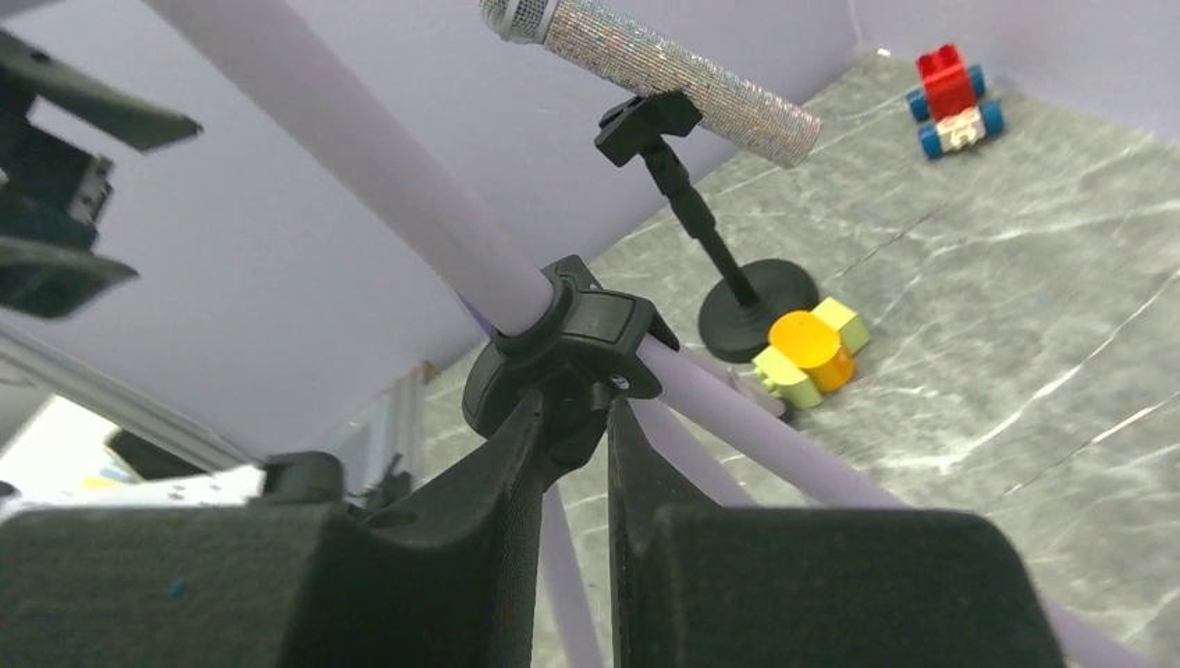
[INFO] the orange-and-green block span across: 7 cm
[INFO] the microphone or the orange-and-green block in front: the microphone
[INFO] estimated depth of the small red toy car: 51 cm
